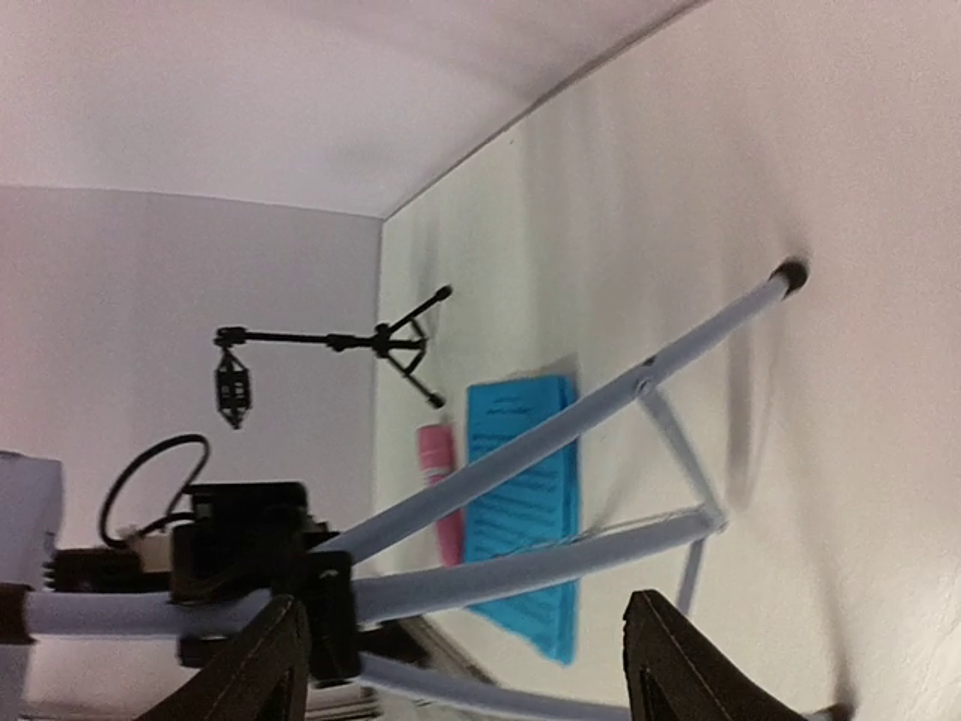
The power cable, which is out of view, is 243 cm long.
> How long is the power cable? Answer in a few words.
243 cm
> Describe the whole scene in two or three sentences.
A large tripod with silver legs and black fittings stretches across the view in front of a plain, pale surface. Behind it are a bright blue rectangular item and a pink stick-shaped item, with a smaller black tripod further back. Two dark gripper fingertips show at the bottom edge.
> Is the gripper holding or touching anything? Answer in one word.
Nothing
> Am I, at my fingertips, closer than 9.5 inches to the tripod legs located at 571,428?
yes
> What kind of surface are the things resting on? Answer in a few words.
A plain, off-white surface
